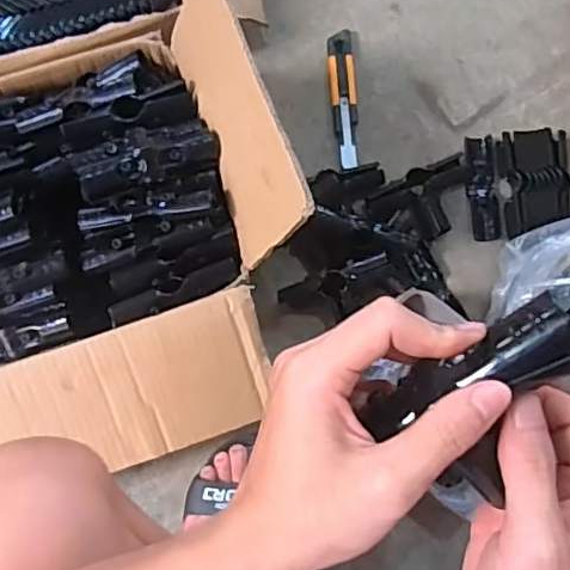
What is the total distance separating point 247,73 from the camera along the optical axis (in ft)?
1.939

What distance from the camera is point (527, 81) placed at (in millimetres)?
863

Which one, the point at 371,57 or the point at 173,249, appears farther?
the point at 371,57

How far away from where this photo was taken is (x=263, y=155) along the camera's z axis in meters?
0.604

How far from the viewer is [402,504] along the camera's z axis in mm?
268

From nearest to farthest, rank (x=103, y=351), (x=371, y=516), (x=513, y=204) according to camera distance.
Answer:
(x=371, y=516), (x=103, y=351), (x=513, y=204)

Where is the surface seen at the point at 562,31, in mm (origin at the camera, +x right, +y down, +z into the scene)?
(359, -328, 883)

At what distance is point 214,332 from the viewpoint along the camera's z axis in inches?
26.35

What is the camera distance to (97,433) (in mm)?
670

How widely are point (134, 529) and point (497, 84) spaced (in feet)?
2.309

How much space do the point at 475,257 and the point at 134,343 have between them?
1.342 feet

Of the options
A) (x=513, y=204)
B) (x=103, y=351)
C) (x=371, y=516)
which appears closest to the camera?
(x=371, y=516)

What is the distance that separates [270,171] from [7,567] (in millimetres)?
376

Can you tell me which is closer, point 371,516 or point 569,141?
point 371,516

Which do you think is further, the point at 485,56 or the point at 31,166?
the point at 485,56

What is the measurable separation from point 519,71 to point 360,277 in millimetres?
360

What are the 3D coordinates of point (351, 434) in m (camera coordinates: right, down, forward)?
(0.028, 0.063, 0.287)

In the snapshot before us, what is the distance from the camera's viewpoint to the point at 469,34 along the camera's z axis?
34.80 inches

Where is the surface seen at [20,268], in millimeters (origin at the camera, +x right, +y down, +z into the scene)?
(-243, -15, 627)

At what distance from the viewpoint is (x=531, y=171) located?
0.814 metres

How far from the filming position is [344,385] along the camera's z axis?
287 millimetres

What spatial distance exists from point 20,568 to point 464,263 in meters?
0.609

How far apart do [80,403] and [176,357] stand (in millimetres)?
102
